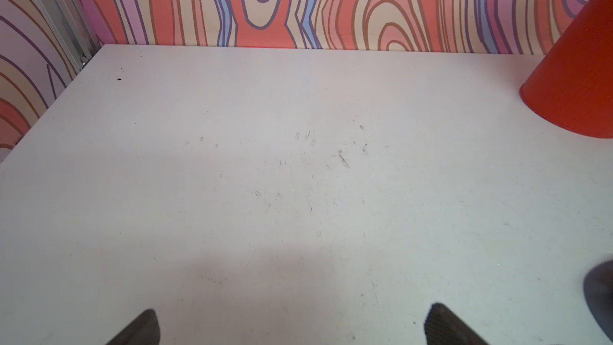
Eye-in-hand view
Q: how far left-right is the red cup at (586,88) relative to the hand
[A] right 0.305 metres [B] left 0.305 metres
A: A
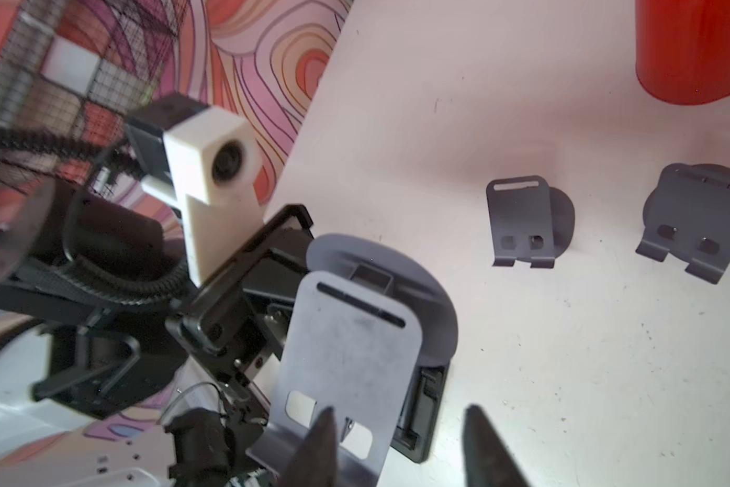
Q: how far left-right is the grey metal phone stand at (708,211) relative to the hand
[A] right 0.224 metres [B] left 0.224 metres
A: A
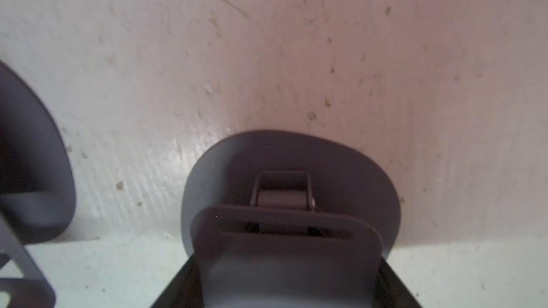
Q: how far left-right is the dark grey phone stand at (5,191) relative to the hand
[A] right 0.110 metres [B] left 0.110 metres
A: B
